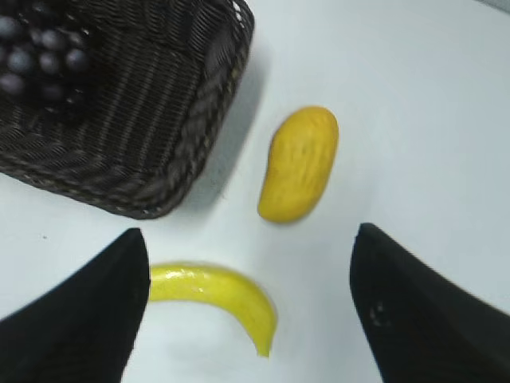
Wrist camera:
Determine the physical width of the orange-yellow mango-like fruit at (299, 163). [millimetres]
Roughly 57 millimetres.

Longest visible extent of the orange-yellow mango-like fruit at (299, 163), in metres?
About 0.106 metres, I think.

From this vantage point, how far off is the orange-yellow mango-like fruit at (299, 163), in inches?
It's about 12.9 inches away.

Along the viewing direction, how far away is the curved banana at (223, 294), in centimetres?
It's 34.0 centimetres away.

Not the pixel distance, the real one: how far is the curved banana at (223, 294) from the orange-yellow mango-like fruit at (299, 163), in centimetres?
Somewhere around 13.1 centimetres.

